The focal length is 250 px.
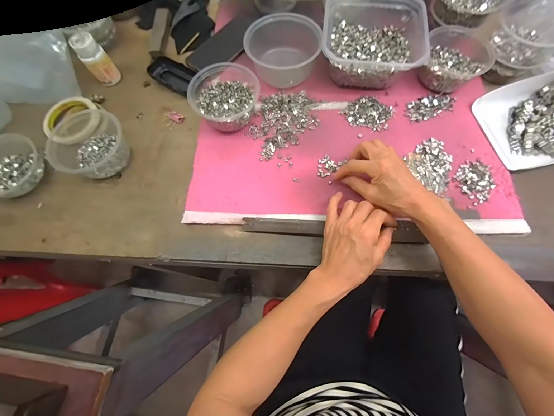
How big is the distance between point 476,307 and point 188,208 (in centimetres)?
40.7

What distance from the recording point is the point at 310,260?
38.2 cm

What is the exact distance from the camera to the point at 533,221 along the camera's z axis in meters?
0.387

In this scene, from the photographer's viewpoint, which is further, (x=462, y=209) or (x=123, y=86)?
(x=123, y=86)

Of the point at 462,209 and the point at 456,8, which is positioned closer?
the point at 462,209

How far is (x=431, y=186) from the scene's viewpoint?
0.406 m

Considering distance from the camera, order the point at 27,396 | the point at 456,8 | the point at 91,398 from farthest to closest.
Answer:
the point at 456,8, the point at 91,398, the point at 27,396

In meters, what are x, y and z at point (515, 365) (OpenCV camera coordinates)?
(0.265, 0.174, 0.279)

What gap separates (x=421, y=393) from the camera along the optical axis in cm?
45.4

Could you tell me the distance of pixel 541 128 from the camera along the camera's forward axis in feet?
1.357

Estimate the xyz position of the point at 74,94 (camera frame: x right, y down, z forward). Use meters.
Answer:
(-0.395, -0.221, 0.491)

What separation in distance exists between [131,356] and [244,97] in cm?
50.8

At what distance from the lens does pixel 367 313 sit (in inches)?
20.95

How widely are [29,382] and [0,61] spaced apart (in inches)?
20.61

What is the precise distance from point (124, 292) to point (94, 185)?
0.581m

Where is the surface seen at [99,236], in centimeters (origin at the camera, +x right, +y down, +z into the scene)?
(-28.4, 4.6, 40.3)

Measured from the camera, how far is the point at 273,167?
428mm

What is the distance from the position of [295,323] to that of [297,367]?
187 mm

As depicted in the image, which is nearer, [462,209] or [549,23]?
[462,209]

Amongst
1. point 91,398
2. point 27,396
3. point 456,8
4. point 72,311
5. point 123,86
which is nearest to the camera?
point 27,396

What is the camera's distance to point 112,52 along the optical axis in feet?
1.763

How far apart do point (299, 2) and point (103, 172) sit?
1.748 ft

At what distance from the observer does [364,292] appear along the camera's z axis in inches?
21.49
